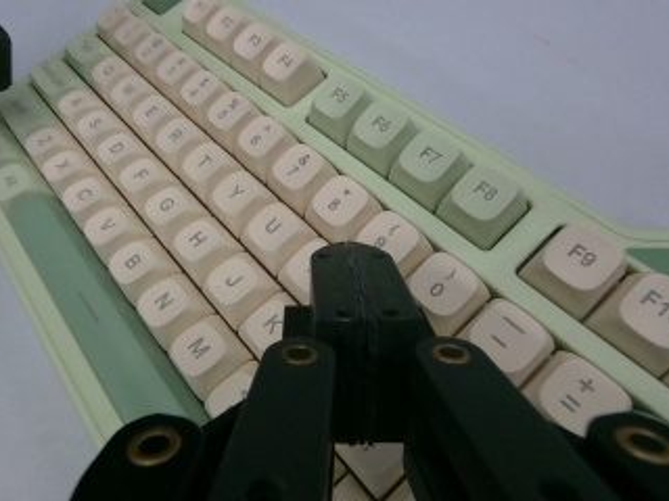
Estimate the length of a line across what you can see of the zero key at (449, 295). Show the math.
True size ≈ 1.7 cm
Endpoints: (420, 266), (471, 316)
Apparent size = √((471 - 420)² + (316 - 266)²) = 71 px
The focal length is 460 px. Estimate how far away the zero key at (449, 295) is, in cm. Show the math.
Distance = focal length × true size / apparent size = 460 × 1.7 / 71 = 11.0 cm
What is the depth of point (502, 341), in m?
0.10
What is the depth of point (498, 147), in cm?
17.4
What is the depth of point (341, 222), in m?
0.13
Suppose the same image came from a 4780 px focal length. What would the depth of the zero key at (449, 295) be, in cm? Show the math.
Distance = focal length × true size / apparent size = 4780 × 1.7 / 71 = 114.5 cm
